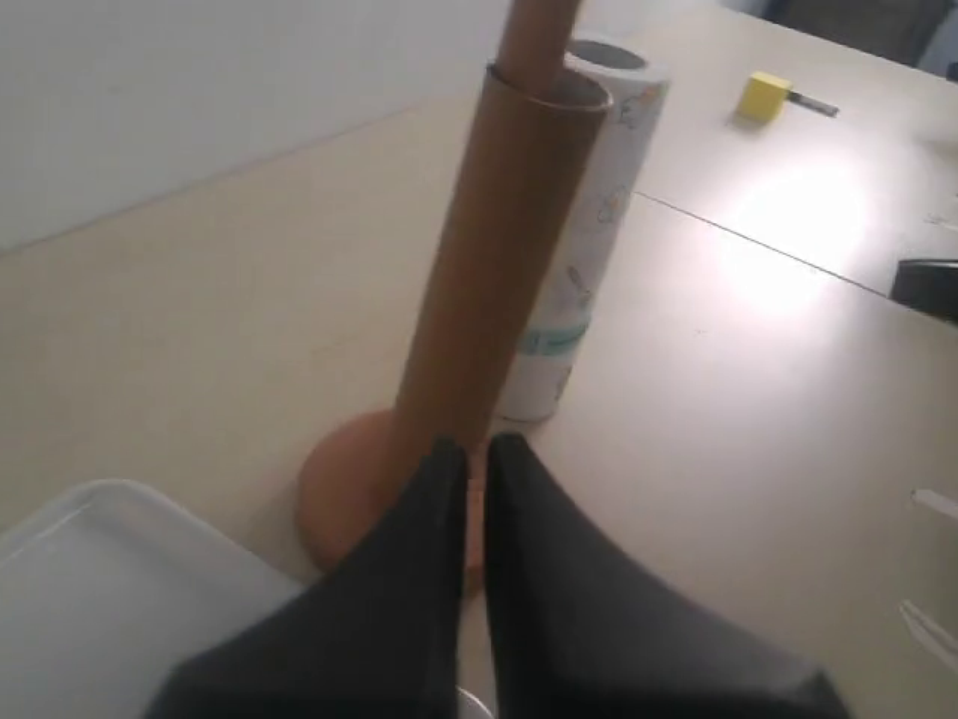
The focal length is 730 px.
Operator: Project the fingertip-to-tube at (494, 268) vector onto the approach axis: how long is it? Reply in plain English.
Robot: The axial distance from the jaws to the tube at (494, 268) is 194 mm.
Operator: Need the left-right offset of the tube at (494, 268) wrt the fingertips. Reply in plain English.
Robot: Measured sideways from the fingers, the position of the tube at (494, 268) is 6 mm to the right.
